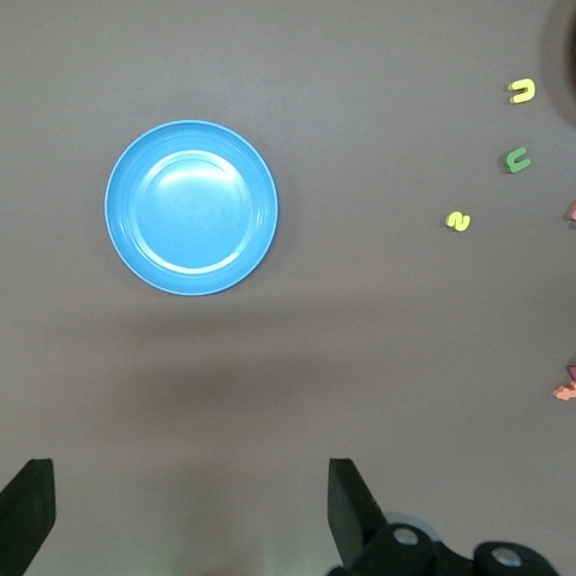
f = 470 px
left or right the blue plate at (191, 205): Left
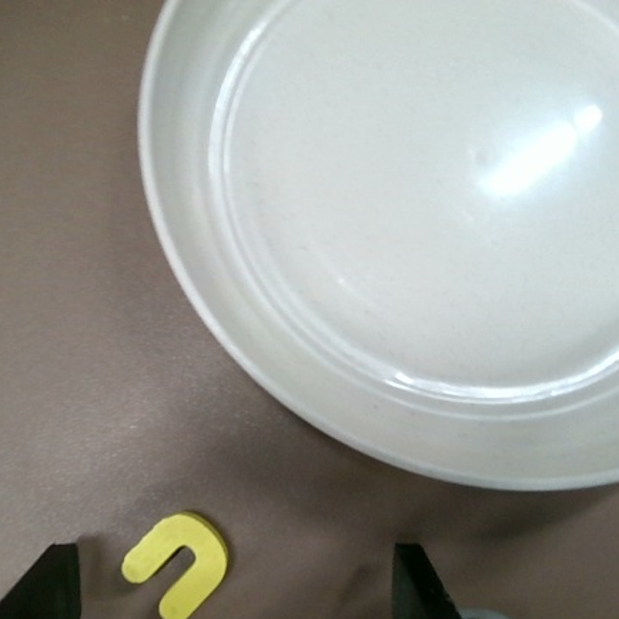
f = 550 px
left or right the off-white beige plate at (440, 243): Right
